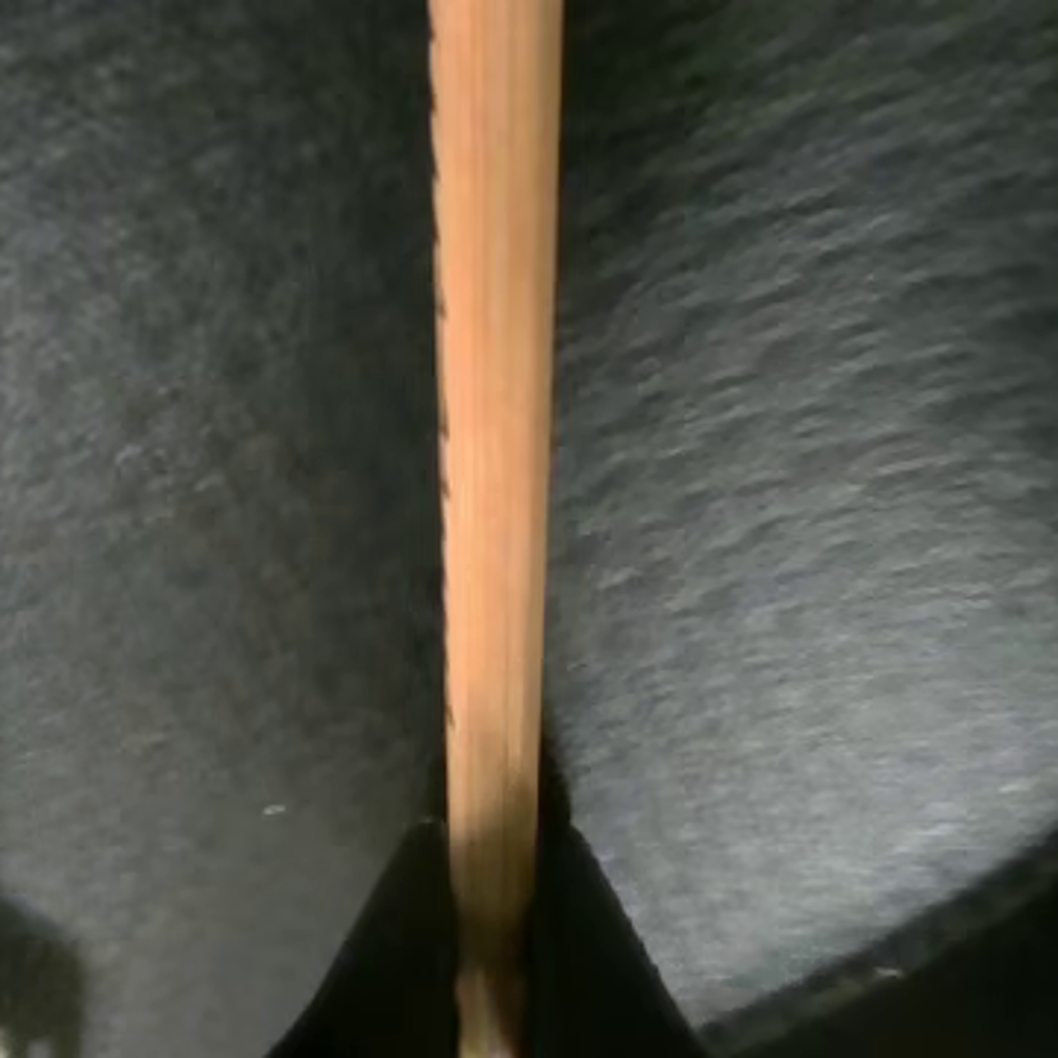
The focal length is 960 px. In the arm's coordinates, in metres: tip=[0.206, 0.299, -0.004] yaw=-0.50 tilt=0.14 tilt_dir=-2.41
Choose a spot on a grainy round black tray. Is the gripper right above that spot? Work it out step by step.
Grainy round black tray: pixel (938, 530)
Going straight down, the gripper lands at: (488, 850)
Gap right in the image ≈ 0.035 m
Gap up in the image ≈ 0.040 m
Image right, in the arm's axes = (cos(yaw), sin(yaw)) = (cos(-0.50), sin(-0.50)) = (0.878, -0.479)
Image up, in the arm's axes = (-sin(yaw), cos(yaw)) = (0.479, 0.878)
Move = gap right · image right + gap up · image up = 0.035 · (0.878, -0.479) + 0.040 · (0.479, 0.878) = (0.050, 0.018) m
Target = tip + move = (0.206, 0.299) + (0.050, 0.018) = (0.256, 0.317) m
Length of the move = √(0.050² + 0.018²) = 0.053 m
Lined up (within 0.02 m)? 0.053 ≥ 0.02, so no
